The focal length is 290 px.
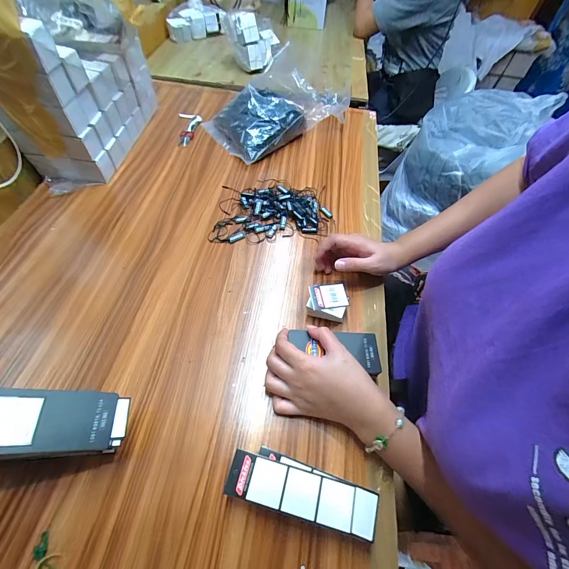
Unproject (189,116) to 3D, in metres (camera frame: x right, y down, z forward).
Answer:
(-0.217, -0.381, 0.650)

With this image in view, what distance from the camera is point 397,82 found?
42.91 inches

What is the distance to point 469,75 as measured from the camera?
1.189 metres

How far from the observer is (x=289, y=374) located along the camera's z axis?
313 millimetres

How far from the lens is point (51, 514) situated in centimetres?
26.9

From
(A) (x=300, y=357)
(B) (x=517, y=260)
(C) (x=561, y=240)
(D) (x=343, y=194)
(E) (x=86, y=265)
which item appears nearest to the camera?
(C) (x=561, y=240)

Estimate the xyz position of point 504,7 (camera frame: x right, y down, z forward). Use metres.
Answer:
(1.322, -1.668, 1.719)

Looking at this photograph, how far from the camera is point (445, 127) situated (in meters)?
0.848

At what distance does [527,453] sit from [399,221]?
87.8cm

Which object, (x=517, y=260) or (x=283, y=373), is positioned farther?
(x=283, y=373)

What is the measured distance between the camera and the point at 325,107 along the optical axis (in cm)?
68.6

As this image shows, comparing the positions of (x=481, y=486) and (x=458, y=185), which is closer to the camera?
(x=481, y=486)

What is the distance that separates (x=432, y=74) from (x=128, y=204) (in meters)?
1.186

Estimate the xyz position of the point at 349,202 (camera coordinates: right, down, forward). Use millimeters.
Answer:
(121, -154, 534)

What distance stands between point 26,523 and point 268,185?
536 millimetres

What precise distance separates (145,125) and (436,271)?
64.7cm

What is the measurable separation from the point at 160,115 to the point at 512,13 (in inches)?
94.31

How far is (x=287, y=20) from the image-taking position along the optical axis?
38.83 inches

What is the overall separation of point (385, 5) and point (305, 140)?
62.1 cm

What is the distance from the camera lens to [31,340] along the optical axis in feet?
1.193

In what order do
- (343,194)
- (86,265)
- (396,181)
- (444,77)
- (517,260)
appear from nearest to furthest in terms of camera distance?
1. (517,260)
2. (86,265)
3. (343,194)
4. (396,181)
5. (444,77)

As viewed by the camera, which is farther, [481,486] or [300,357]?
[300,357]

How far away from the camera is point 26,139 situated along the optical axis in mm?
454
